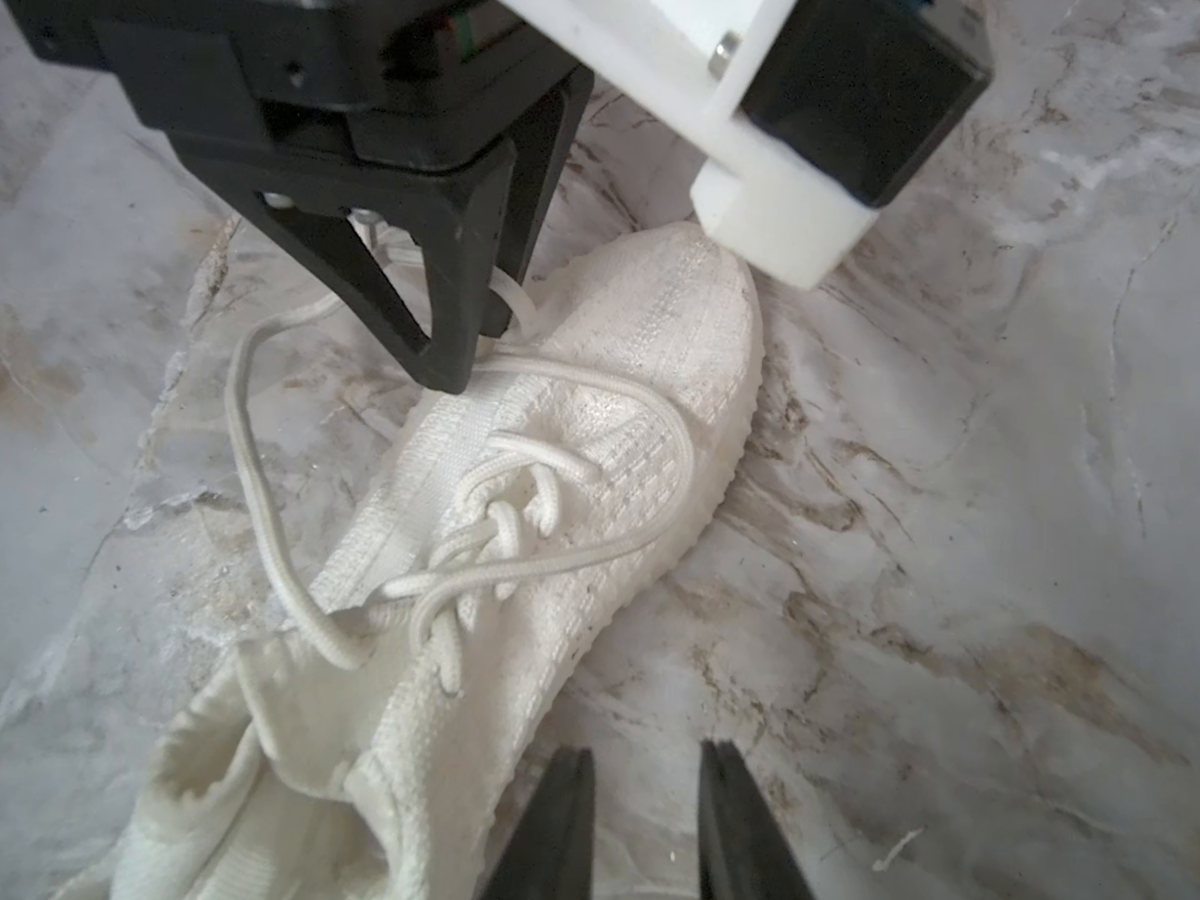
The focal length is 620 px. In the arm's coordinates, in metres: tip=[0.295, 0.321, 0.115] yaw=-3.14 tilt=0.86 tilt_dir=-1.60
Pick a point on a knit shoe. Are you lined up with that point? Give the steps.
Knit shoe: pixel (299, 851)
Going straight down, the gripper lands at: (636, 738)
Gap right in the picture: about -0.068 m
Gap up in the picture: about -0.017 m
Picture right, in the arm's axes = (cos(yaw), sin(yaw)) = (cos(-3.14), sin(-3.14)) = (-1.000, -0.002)
Picture up, in the arm's axes = (-sin(yaw), cos(yaw)) = (0.002, -1.000)
Move = gap right * picture right + gap up * picture up = -0.068 * (-1.000, -0.002) + (-0.017) * (0.002, -1.000) = (0.068, 0.017) m
Goal = tip + move = (0.295, 0.321) + (0.068, 0.017) = (0.363, 0.338) m
Distance to move = sqrt(0.068^2 + 0.017^2) = 0.070 m
Lined up (within 0.02 m)? 0.070 >= 0.02, so no
